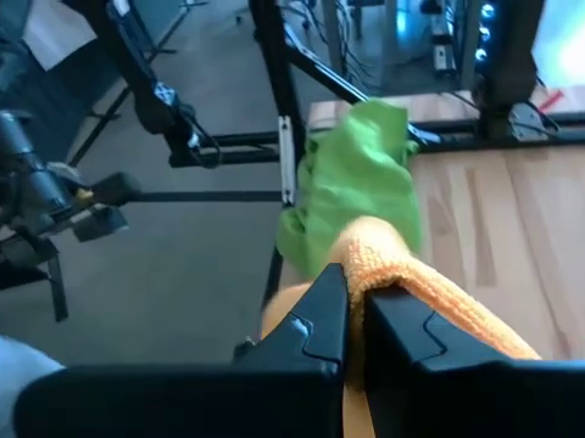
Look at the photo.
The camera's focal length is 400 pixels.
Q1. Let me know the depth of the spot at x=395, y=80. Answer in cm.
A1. roughly 225.2 centimeters

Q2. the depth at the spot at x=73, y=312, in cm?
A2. roughly 187.0 centimeters

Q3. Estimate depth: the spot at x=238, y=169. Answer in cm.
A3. roughly 226.2 centimeters

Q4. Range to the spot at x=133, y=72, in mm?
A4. roughly 632 millimeters

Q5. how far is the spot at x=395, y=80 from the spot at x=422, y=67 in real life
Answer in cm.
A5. roughly 19.5 centimeters

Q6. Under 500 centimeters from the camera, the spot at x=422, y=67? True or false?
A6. true

